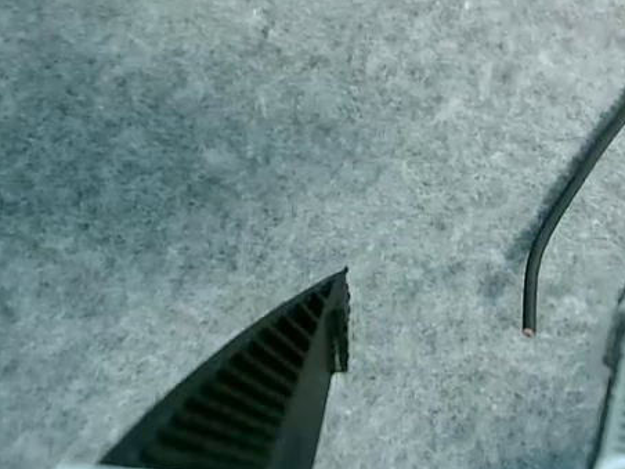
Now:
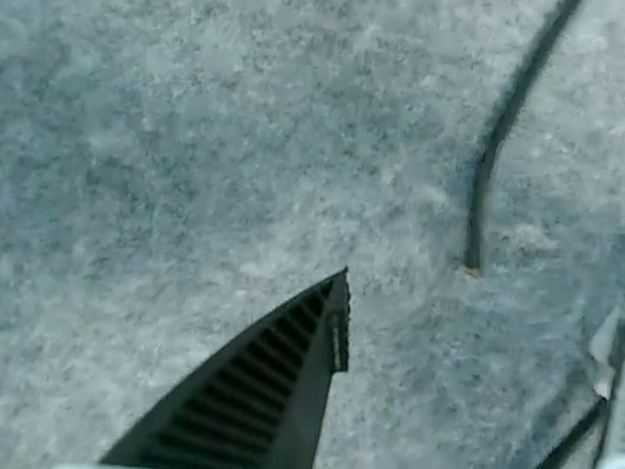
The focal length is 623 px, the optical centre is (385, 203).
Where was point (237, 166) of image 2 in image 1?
[320, 202]
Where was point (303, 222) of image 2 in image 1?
[374, 262]
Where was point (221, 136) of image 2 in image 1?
[311, 173]
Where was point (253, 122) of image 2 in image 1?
[339, 166]
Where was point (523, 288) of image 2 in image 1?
[564, 356]
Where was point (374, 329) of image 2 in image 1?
[425, 374]
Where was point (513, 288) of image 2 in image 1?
[554, 355]
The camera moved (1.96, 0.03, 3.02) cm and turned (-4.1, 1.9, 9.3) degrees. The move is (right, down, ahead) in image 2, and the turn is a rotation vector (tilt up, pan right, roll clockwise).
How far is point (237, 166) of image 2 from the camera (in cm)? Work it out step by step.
Same point in image 1: (320, 202)
Lens distortion: small
Without the rotation = (320, 202) rotated by (4.1, -1.9, -9.3) degrees = (296, 170)
Parallax in x = 296 − 237 = 59 px
Pixels from centre = 296 − 385 = -89 px
Depth = (focal length × move right − pixels from centre × move ahead) / parallax = (623 × 1.96 − (-89) × 3.02) / 59 = (1221.08 − (-268.78)) / 59 = 1489.86 / 59 = 25.3 cm
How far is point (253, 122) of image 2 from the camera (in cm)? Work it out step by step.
Same point in image 1: (339, 166)
Lens distortion: small
Without the rotation = (339, 166) rotated by (4.1, -1.9, -9.3) degrees = (309, 131)
Parallax in x = 309 − 253 = 56 px
Pixels from centre = 309 − 385 = -76 px
Depth = (focal length × move right − pixels from centre × move ahead) / parallax = (623 × 1.96 − (-76) × 3.02) / 56 = (1221.08 − (-229.52)) / 56 = 1450.6 / 56 = 25.9 cm
